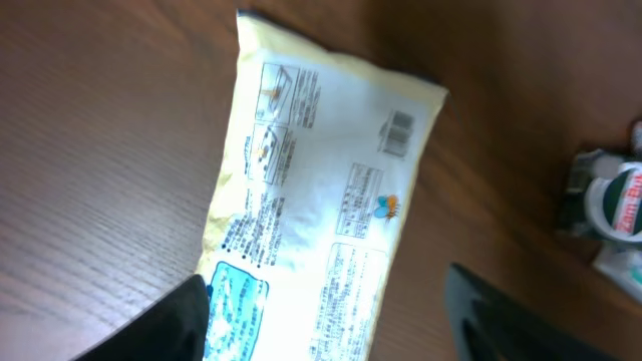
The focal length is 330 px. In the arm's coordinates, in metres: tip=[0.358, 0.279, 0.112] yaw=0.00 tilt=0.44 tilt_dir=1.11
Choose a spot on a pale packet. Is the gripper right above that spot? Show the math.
Pale packet: pixel (312, 191)
Going straight down, the gripper lands at: (285, 232)
Error right in the image ≈ 0.017 m
Error up in the image ≈ 0.024 m
Image right, in the arm's axes = (cos(yaw), sin(yaw)) = (cos(0.00), sin(0.00)) = (1.000, 0.000)
Image up, in the arm's axes = (-sin(yaw), cos(yaw)) = (0.000, 1.000)
Move = error right * image right + error up * image up = 0.017 * (1.000, 0.000) + 0.024 * (0.000, 1.000) = (0.017, 0.024) m
Goal = tip + move = (0.358, 0.279) + (0.017, 0.024) = (0.375, 0.303) m
Distance to move = sqrt(0.017^2 + 0.024^2) = 0.029 m
Lined up (within 0.02 m)? 0.029 >= 0.02, so no
